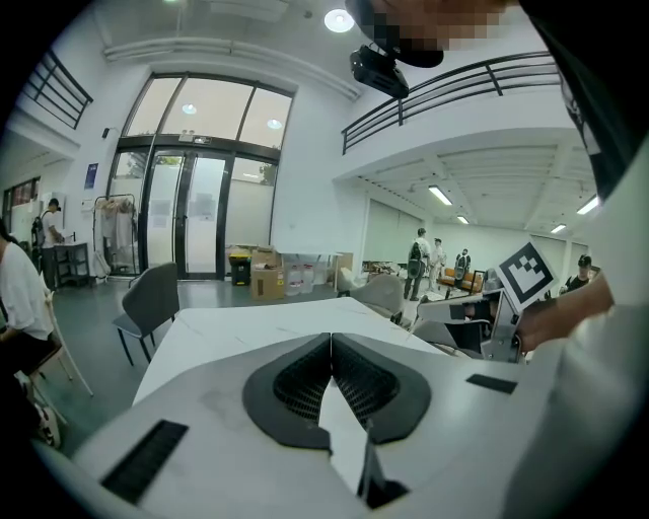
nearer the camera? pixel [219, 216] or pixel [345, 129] pixel [219, 216]
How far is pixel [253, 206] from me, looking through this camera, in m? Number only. 2.63
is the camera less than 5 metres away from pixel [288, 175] yes
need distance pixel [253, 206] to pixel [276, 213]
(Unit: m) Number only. 0.48
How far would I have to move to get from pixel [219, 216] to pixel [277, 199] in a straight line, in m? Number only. 1.09
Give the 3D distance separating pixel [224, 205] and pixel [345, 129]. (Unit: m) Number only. 3.00
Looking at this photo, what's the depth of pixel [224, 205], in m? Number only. 2.34
